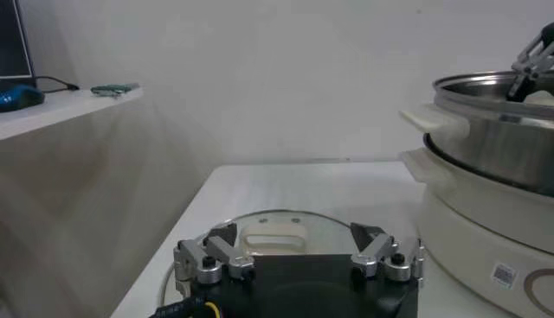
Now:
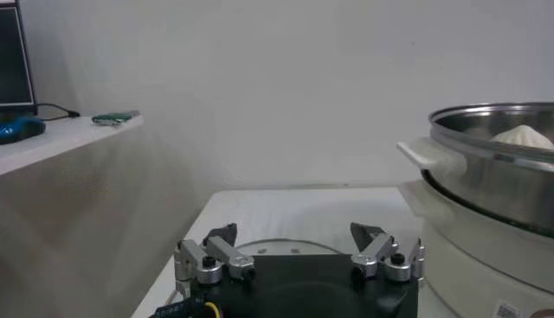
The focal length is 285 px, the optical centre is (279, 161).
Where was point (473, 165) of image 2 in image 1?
[477, 127]
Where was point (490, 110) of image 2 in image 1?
[496, 78]
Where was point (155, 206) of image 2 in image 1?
[157, 181]
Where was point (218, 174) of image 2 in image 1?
[220, 149]
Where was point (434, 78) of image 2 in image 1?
[440, 49]
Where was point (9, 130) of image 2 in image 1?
[8, 98]
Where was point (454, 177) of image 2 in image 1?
[457, 141]
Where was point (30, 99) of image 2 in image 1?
[29, 72]
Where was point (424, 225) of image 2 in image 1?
[425, 191]
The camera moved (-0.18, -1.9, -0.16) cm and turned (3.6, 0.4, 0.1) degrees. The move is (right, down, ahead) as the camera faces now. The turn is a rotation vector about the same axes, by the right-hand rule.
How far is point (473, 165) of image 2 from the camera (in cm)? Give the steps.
Match in image 1: (477, 127)
Lens distortion: small
With the camera's turn undone = (477, 127) rotated by (-3.6, -0.4, -0.1) degrees = (473, 145)
Parallax in y = 145 - 165 = -20 px
Pixels from centre = 145 - 161 = -16 px
Depth = (focal length · move down - pixels from centre · move ahead) / parallax = (285 · (-1.9) - (-16) · (-0.16)) / (-20) = (-541.5 - 2.56) / (-20) = -544.06 / (-20) = 27.2 cm
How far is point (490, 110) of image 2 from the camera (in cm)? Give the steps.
Match in image 1: (496, 78)
Lens distortion: small
With the camera's turn undone = (496, 78) rotated by (-3.6, -0.4, -0.1) degrees = (489, 97)
Parallax in y = 97 - 110 = -13 px
Pixels from centre = 97 - 161 = -64 px
Depth = (focal length · move down - pixels from centre · move ahead) / parallax = (285 · (-1.9) - (-64) · (-0.16)) / (-13) = (-541.5 - 10.24) / (-13) = -551.74 / (-13) = 42.4 cm
